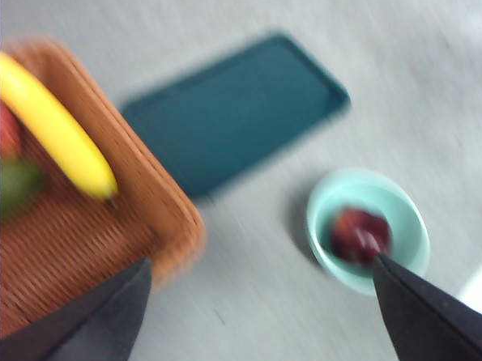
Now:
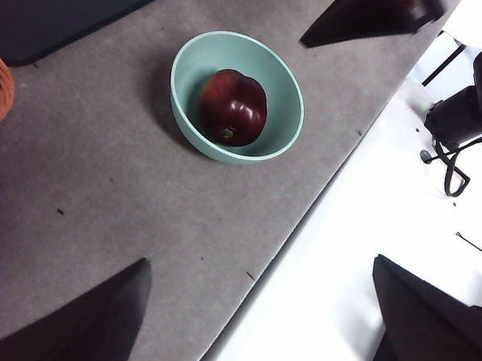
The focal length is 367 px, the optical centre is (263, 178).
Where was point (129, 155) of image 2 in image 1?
[274, 275]
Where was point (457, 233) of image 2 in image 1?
out of view
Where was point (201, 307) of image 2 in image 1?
out of view
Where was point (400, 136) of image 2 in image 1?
out of view
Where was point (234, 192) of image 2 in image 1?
[359, 313]
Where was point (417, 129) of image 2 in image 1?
out of view
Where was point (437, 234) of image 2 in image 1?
out of view
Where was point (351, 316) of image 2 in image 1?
out of view
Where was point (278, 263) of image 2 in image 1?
out of view
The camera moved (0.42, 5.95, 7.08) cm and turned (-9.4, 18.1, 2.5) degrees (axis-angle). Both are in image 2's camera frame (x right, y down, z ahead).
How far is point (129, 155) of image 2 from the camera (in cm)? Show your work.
Same point in image 1: (274, 275)
Lens distortion: small
With the camera's turn undone = (274, 275) rotated by (9.4, -18.1, -2.5) degrees = (159, 217)
Disparity in y = 217 − 155 = 62 px
Pixels from centre = 217 − 178 = 39 px
Depth = (focal length × move down − pixels from centre × move ahead) ÷ disparity = (367 × 5.95 − 39 × 7.08) ÷ 62 = (2183.65 − 276.12) ÷ 62 = 1907.53 ÷ 62 = 30.8 cm
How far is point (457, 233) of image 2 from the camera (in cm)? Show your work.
Same point in image 1: out of view, so can't triangulate
Depth by eye ≈ 45.7 cm
